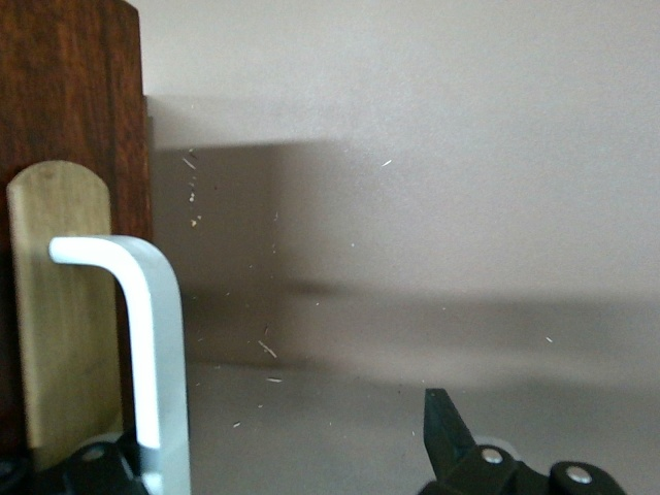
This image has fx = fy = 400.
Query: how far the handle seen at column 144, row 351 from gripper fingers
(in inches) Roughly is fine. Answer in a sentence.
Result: It measures 3 inches.
